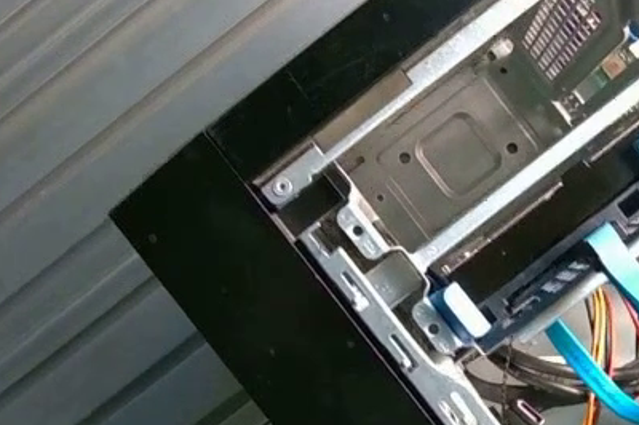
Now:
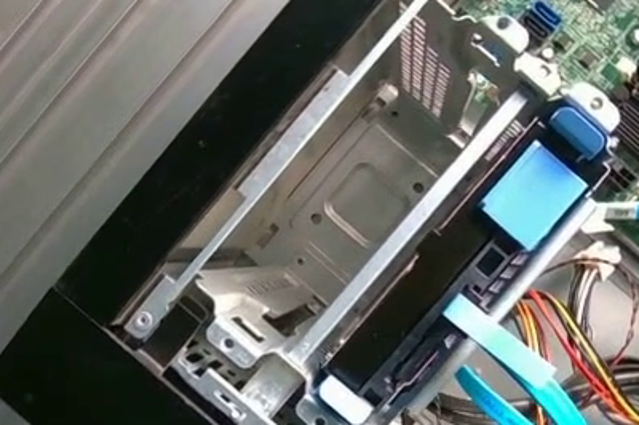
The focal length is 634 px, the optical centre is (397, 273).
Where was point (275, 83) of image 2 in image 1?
out of view
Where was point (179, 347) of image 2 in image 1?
[313, 221]
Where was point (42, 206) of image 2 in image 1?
[130, 93]
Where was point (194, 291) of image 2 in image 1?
[332, 171]
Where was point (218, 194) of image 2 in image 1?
[389, 71]
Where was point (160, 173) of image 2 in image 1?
[336, 38]
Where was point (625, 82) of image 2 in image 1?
out of view
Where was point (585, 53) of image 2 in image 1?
out of view
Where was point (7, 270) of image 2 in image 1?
[81, 150]
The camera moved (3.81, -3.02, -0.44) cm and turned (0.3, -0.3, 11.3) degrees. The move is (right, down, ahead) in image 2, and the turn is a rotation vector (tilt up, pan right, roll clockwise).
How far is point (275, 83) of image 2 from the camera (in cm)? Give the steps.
In image 1: out of view, so can't triangulate
Estimated depth ≈ 17.2 cm
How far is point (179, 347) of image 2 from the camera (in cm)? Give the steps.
In image 1: (313, 221)
Lens distortion: small
Without the rotation = (313, 221) rotated by (-0.3, 0.3, -11.3) degrees = (308, 241)
Disparity in x = 308 - 179 = 129 px
Pixels from centre = 308 - 397 = -89 px
Depth = (focal length * move right - pixels from centre * move ahead) / disparity = (634 * 3.81 - (-89) * (-0.44)) / 129 = (2415.54 - 39.16) / 129 = 2376.38 / 129 = 18.4 cm
